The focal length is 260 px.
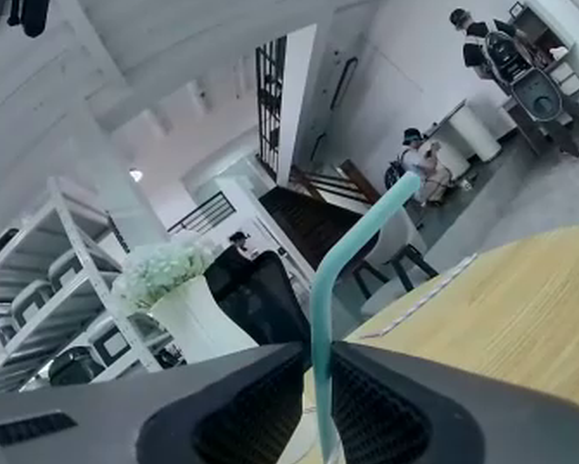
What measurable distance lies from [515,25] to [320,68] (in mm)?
2733

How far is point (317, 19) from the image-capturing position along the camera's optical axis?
2.310 metres

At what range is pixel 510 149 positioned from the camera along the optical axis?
2150mm

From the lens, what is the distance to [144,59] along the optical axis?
1.816 m

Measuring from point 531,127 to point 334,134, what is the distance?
4070 millimetres

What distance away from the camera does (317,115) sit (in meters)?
4.930

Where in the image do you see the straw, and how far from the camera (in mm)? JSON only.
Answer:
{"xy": [325, 293], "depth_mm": 108}

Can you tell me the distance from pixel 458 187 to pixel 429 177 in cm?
36.3

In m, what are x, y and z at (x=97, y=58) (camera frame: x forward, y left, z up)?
(1.413, 1.389, 1.197)

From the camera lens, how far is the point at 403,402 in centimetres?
6.7

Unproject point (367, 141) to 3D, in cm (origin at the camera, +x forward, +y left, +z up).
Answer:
(484.8, -153.7, 180.6)

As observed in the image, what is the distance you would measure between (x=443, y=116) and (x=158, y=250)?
400.7cm

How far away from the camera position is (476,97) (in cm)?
252.7

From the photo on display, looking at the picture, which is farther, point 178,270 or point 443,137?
point 443,137

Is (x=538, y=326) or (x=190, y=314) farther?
(x=190, y=314)

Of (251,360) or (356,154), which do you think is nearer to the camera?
(251,360)

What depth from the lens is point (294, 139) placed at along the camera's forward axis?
494.3 cm

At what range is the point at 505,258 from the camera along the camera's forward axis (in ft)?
0.963
